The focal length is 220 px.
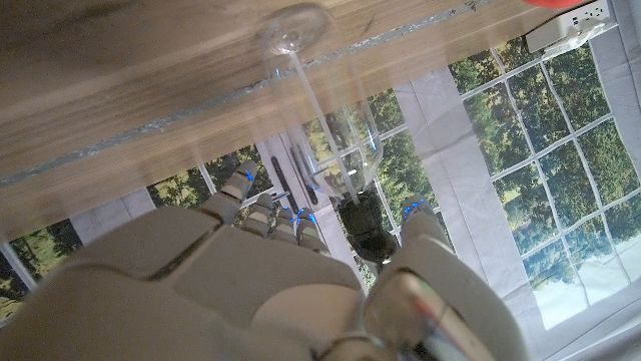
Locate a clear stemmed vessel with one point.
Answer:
(341, 150)

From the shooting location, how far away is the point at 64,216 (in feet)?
1.31

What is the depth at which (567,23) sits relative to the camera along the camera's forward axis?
48.9cm

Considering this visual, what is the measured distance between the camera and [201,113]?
0.740 feet

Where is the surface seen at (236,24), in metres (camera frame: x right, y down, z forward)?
(-0.051, -0.088, 0.131)

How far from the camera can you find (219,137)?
32.8cm

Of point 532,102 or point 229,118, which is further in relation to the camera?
point 532,102

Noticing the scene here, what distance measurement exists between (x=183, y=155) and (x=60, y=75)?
0.797 ft

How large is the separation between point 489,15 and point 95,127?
449 millimetres

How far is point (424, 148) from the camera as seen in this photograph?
0.52m

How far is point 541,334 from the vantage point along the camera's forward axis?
0.57 m

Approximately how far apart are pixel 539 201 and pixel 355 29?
64.5cm

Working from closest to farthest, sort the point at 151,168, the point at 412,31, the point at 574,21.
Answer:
the point at 412,31 < the point at 151,168 < the point at 574,21

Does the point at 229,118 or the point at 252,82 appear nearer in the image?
the point at 252,82

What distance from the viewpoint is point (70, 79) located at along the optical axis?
120 millimetres

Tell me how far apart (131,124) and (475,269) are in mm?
676

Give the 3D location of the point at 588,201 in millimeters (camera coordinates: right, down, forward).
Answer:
(675, 29, 574)

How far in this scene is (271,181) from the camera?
1.566 ft
